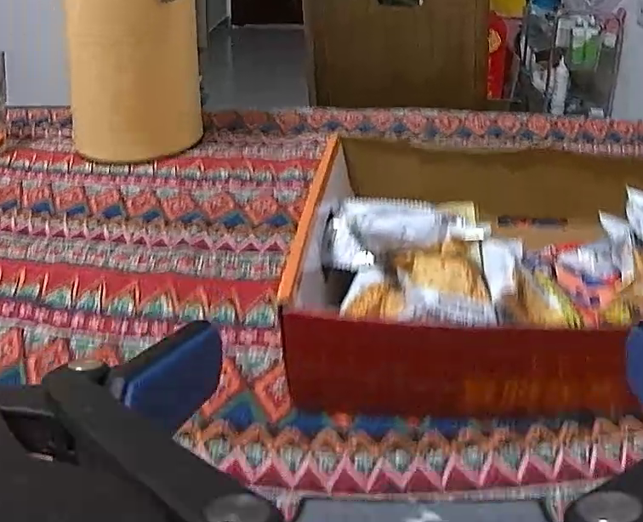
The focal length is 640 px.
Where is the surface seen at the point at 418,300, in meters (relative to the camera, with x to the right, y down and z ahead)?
(0.046, 0.019, 0.304)

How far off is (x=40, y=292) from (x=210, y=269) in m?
0.12

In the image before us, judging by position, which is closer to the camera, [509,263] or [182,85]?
[509,263]

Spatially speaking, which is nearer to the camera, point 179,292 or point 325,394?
point 325,394

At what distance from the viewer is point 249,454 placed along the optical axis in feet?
1.00

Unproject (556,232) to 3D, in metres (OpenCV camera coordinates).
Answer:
(0.187, -0.020, 0.482)

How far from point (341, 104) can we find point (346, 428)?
0.97 metres

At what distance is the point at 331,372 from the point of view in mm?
308

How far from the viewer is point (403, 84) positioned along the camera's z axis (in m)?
1.21

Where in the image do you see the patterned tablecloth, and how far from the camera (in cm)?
(96, 232), 48.9 cm

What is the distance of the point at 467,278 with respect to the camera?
31.8cm

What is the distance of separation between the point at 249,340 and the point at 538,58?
1.98 m

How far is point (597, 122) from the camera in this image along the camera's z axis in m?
0.68

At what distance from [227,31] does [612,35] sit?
10.563 feet

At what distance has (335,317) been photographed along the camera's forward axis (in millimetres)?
288

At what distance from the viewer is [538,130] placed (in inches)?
26.36

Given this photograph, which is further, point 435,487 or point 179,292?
point 179,292

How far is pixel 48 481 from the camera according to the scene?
0.07 meters
